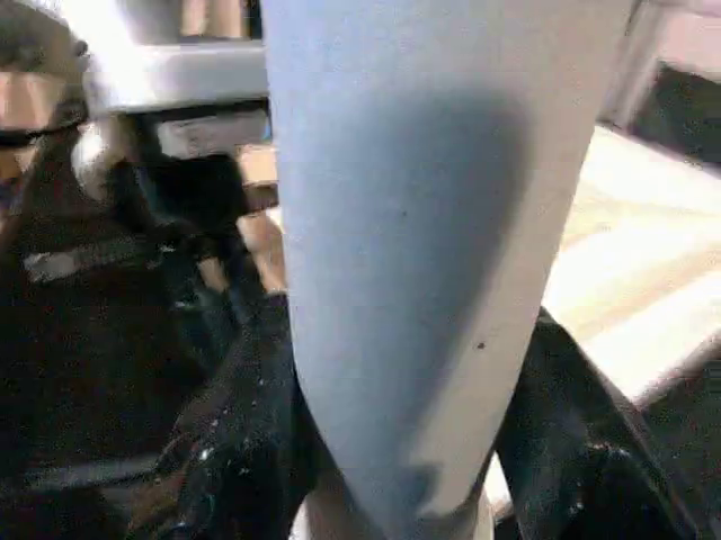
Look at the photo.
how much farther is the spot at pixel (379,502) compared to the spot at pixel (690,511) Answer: 0.023 meters
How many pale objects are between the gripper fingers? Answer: Just one
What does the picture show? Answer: A close-up of a smooth, pale object that narrows toward the bottom, held between dark gripper fingers, with a blurry, cluttered background.
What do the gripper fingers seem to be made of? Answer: They look like they are made of black plastic or rubber.
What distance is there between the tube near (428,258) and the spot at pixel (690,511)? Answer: 0.042 meters
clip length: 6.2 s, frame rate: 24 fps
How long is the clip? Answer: The clip is 6.2 s long.
